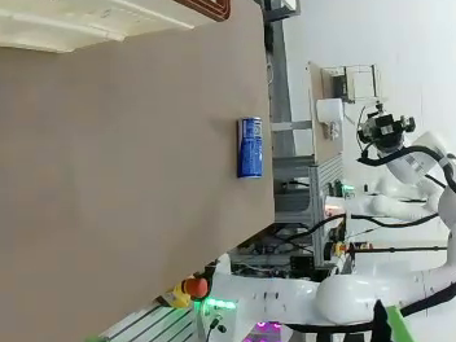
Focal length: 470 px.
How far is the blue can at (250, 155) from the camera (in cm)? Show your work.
True span ≈ 13.2 cm
Endpoints: (250, 118), (250, 178)
Span in pixels = 178 - 118 = 60 px
Depth = focal length × true span / span in pixels = 470 × 13.2 / 60 = 103.4 cm
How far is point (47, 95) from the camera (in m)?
0.479
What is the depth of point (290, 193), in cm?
311.9
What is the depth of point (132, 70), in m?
0.635
